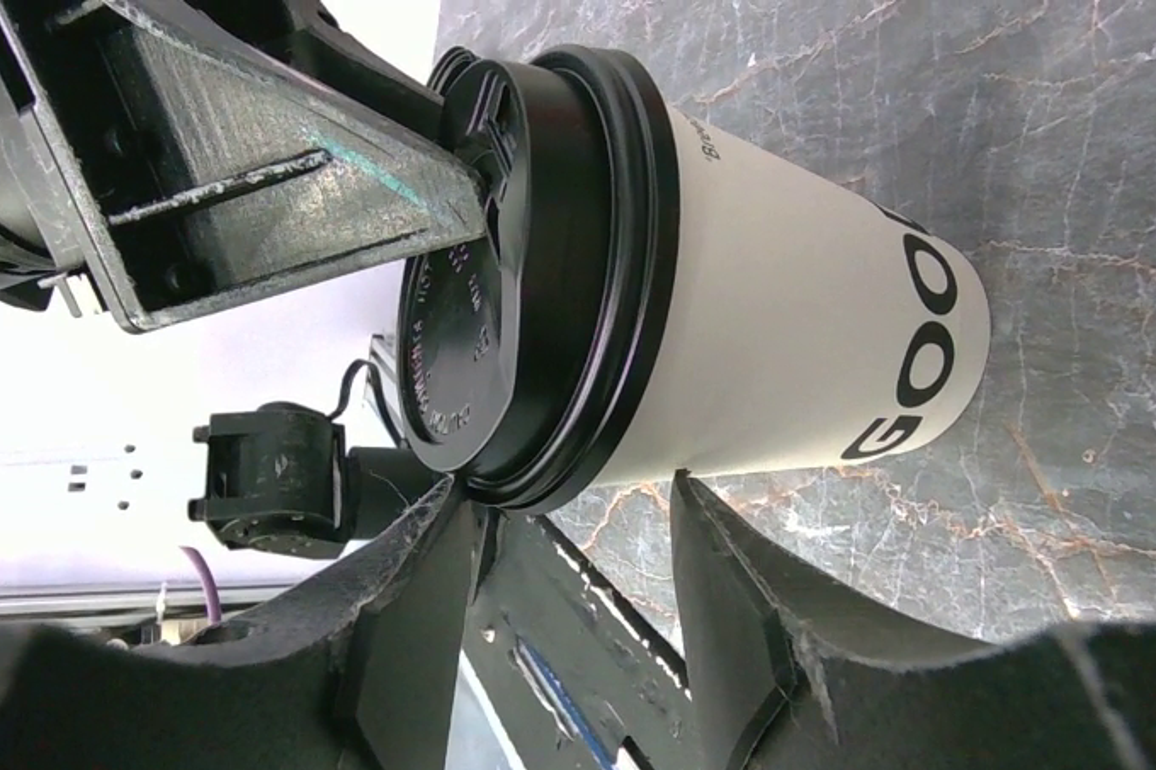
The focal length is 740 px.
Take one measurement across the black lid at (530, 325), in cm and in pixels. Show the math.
True size: about 8.2 cm
Edges: (499, 506), (579, 50)
Apparent size = sqrt((579 - 499)^2 + (506 - 50)^2) = 463 px
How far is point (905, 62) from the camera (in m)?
0.20
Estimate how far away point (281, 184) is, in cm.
15.4
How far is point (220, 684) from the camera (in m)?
0.04
